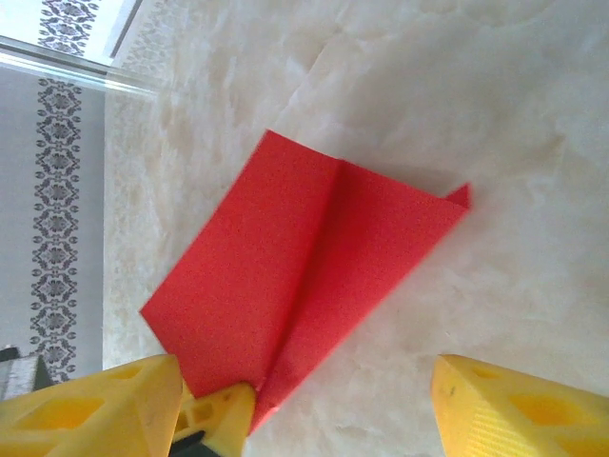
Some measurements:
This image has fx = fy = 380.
Is the paper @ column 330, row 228 to the gripper's left or to its right? Answer: right
how far ahead of the gripper tips is the paper along its axis
In inches, please. Spell it out. Answer: three inches
